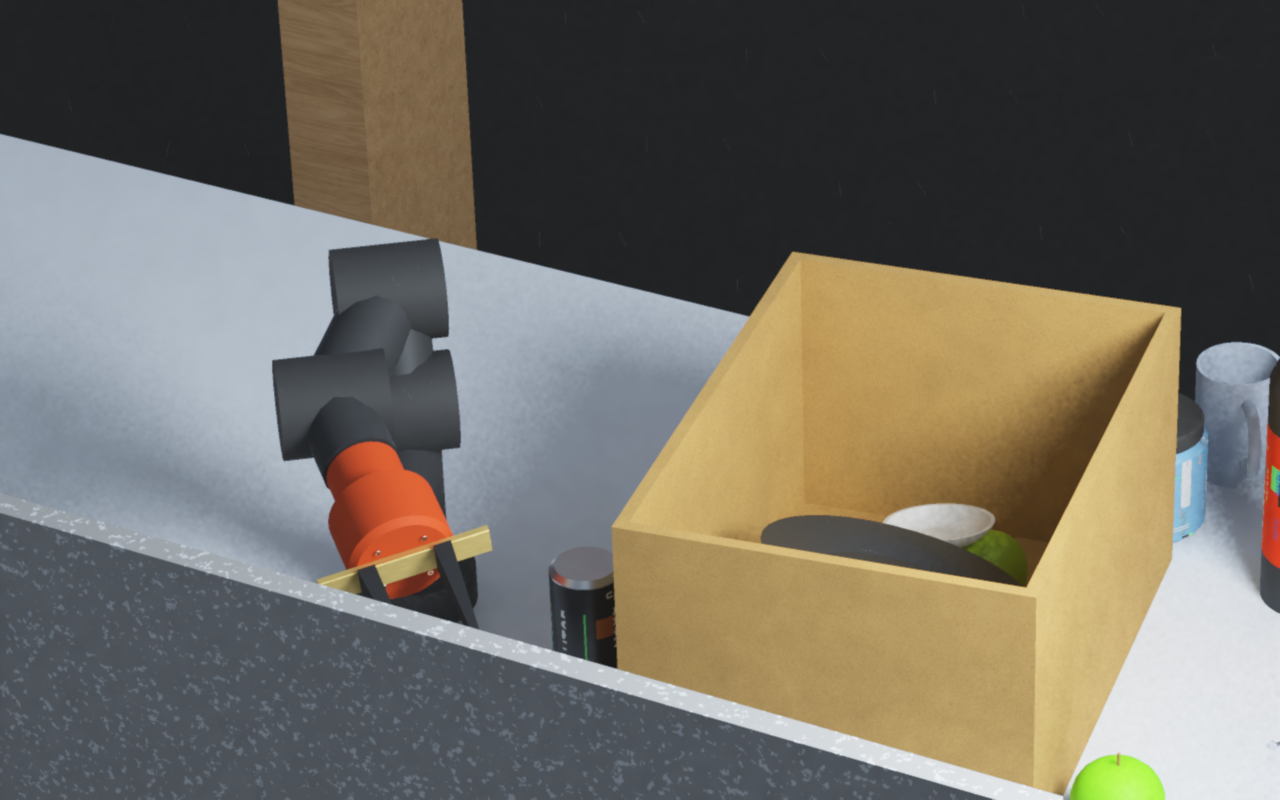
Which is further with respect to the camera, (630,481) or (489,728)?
(630,481)

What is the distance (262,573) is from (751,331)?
541 millimetres

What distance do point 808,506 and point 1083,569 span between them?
41.9 centimetres

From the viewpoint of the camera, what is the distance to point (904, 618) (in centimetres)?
302.1

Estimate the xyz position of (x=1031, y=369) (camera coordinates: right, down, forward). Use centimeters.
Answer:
(29.3, -2.3, 335.6)

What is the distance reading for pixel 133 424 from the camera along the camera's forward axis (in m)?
3.628

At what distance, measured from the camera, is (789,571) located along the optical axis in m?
3.034

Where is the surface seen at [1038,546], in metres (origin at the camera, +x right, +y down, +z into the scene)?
(0.304, 0.112, 3.425)

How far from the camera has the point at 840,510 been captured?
3.477 metres

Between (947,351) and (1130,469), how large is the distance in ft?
0.726

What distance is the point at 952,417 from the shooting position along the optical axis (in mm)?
3402

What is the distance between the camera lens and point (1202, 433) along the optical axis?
340.1 cm

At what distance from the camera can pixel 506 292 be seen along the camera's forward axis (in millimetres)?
3792

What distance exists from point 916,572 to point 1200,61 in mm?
3071

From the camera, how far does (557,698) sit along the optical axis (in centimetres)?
278.8

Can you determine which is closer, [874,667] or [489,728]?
[489,728]

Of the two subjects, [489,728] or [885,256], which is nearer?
[489,728]
